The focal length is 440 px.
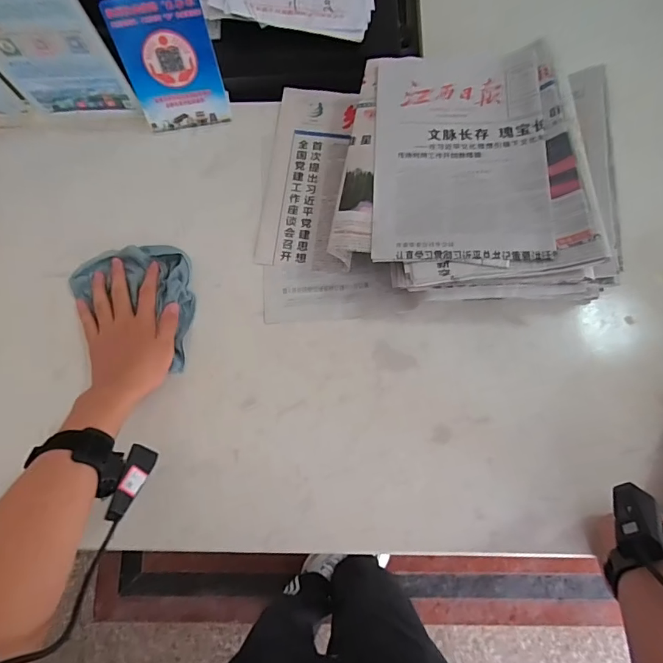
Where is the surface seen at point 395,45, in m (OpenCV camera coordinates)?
(0.092, -0.409, 0.634)

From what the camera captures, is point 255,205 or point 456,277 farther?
point 255,205

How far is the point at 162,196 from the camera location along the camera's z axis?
0.620m

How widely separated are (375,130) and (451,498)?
0.449m

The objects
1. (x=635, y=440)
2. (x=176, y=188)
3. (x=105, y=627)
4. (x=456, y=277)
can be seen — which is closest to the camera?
(x=456, y=277)

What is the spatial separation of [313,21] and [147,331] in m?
0.480

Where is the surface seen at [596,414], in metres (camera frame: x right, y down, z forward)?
(0.328, 0.103, 0.548)

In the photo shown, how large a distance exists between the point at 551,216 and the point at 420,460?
0.311 meters

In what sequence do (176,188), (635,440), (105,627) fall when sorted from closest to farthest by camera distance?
(635,440) < (176,188) < (105,627)

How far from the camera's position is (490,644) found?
136.0 cm

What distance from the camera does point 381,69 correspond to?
56.1 cm

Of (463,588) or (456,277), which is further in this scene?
(463,588)

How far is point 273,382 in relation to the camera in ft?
1.800

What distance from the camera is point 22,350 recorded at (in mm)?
566

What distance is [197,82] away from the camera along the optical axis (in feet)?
1.940

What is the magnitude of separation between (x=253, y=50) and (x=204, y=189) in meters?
0.219

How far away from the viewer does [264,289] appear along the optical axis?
57.4cm

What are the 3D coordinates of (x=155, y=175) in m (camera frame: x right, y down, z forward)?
(-0.252, -0.223, 0.634)

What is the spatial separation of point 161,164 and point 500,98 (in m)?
0.465

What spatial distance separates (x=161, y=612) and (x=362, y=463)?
125.2 cm

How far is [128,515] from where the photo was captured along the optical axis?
48.6cm

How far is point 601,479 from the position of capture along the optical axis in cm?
51.9

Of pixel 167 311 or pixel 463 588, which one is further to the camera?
pixel 463 588
